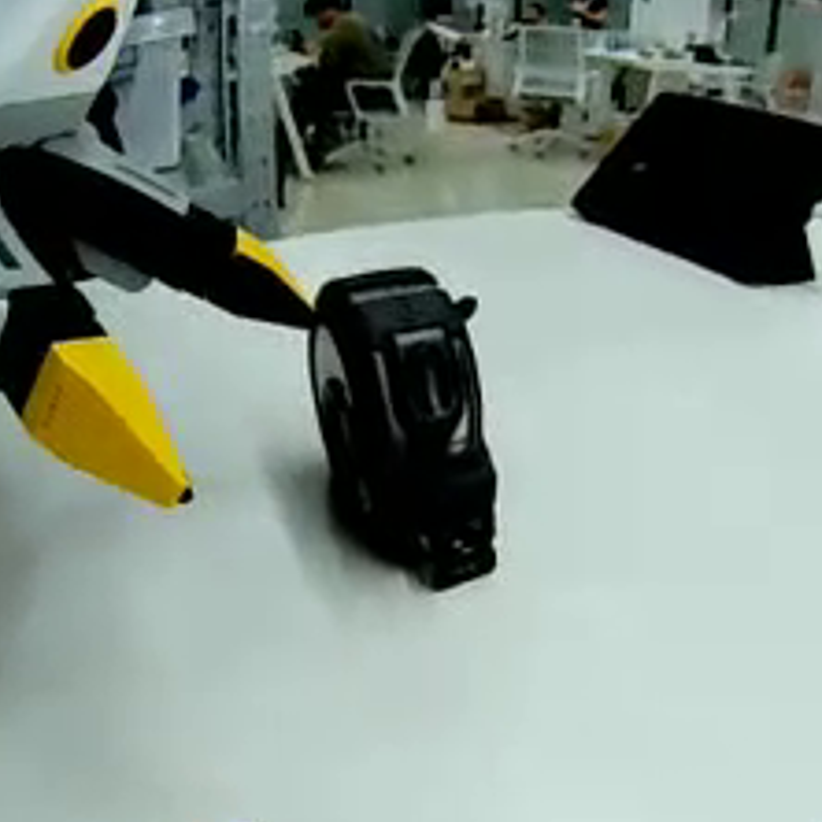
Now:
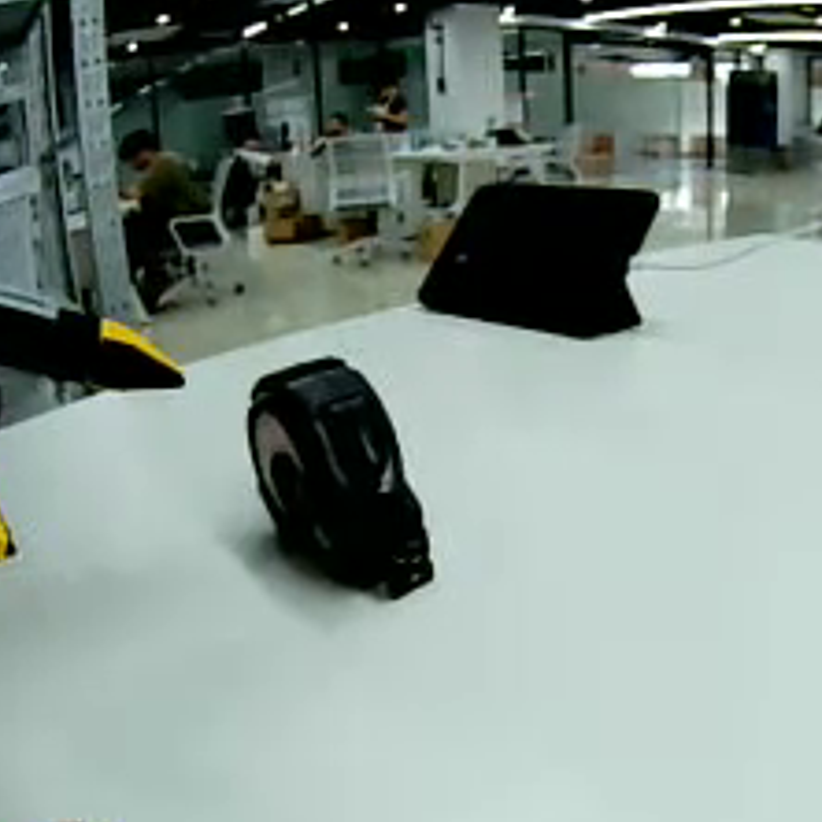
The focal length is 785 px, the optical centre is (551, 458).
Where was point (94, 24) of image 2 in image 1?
out of view
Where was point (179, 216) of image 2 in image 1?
[358, 79]
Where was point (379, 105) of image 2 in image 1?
[579, 1]
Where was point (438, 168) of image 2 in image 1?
[631, 73]
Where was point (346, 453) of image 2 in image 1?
[406, 398]
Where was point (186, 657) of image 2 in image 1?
[176, 608]
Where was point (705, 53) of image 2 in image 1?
out of view
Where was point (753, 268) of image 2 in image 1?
out of view
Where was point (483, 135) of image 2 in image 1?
[681, 47]
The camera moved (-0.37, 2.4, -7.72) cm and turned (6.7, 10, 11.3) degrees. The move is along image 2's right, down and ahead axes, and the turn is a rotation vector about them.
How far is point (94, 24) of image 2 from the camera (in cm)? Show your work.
Same point in image 1: out of view, so can't triangulate
Depth by eye ≈ 81.5 cm
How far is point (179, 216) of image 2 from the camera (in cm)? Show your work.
Same point in image 1: (358, 79)
Lens distortion: too large to triangulate
Depth by eye ≈ 415.2 cm
